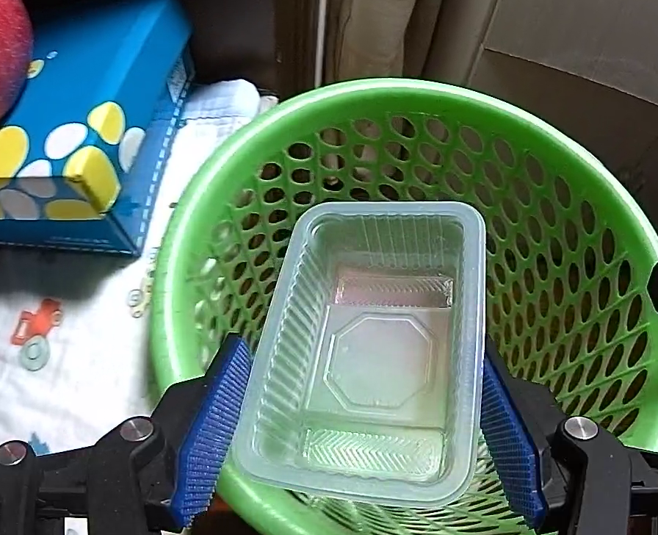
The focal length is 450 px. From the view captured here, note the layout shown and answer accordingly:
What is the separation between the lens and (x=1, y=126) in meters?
0.187

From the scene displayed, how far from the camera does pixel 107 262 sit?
246 mm

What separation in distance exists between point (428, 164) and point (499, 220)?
0.226 ft

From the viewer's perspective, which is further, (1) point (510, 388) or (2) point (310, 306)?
(2) point (310, 306)

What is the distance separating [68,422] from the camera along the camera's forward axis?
0.202 metres

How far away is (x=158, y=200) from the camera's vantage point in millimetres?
268

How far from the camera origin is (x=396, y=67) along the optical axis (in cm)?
68.4

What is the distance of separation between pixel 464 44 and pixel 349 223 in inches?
21.12

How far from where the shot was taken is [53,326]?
22.6cm

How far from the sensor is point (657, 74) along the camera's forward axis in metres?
0.446

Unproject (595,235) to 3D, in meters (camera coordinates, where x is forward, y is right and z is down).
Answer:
(0.250, 0.168, -0.017)

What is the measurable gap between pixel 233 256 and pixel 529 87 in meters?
0.485

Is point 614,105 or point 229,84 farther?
point 614,105

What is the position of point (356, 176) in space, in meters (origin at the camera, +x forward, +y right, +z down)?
(0.307, 0.019, -0.062)

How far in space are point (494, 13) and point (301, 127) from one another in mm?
367

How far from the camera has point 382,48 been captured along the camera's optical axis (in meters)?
0.620

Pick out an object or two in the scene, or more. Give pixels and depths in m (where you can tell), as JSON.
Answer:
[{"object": "clear tray", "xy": [369, 353]}, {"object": "green basket", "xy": [599, 199], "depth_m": 0.239}]

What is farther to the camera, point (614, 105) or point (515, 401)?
point (614, 105)
